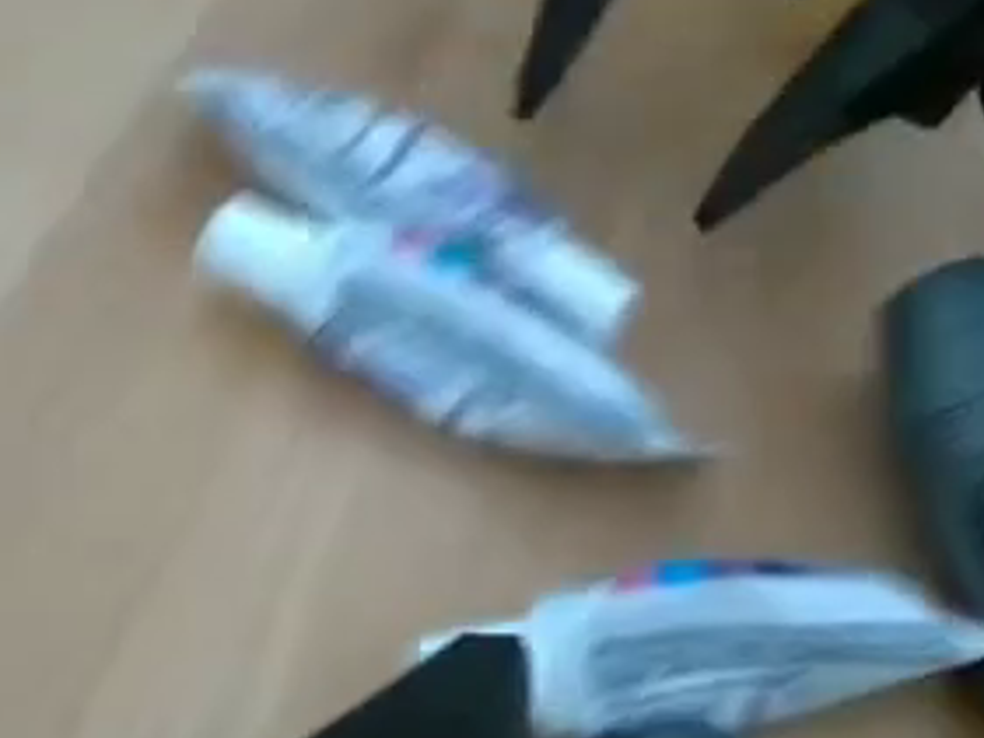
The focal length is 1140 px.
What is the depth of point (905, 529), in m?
0.231
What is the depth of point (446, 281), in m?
0.203
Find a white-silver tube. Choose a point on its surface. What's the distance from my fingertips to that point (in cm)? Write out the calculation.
Where the fingertips would meet: pixel (759, 653), depth ≈ 11.0 cm
White-silver tube: pixel (730, 645), depth ≈ 17.9 cm
Forward = object depth − fingertip depth = 17.9 − 11.0 = 6.9 cm
Right of the fingertips ≈ 0.2 cm
Down from the fingertips ≈ 1.1 cm
Straight-line distance = √(forward² + right² + down²) = √(6.9² + 0.2² + 1.1²) = 7.0 cm
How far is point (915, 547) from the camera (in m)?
0.229
